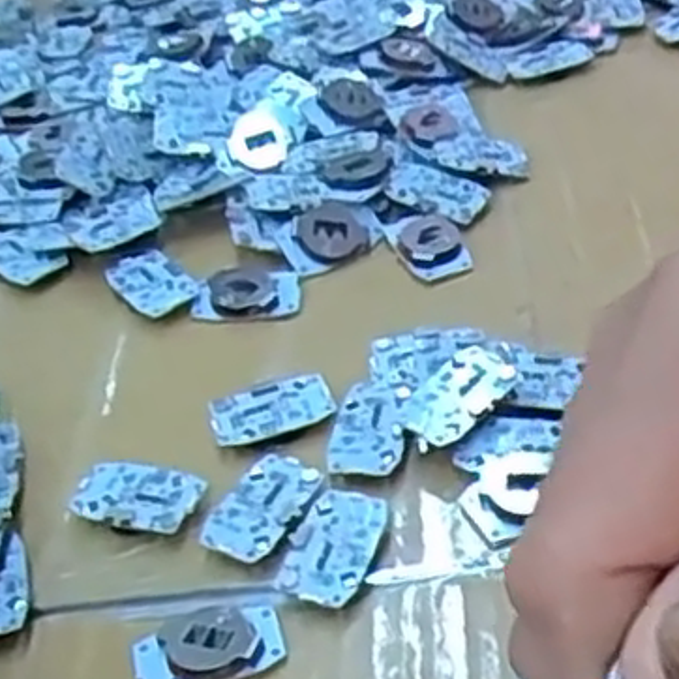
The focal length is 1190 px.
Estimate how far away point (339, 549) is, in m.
0.255
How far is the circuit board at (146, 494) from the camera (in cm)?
27.4
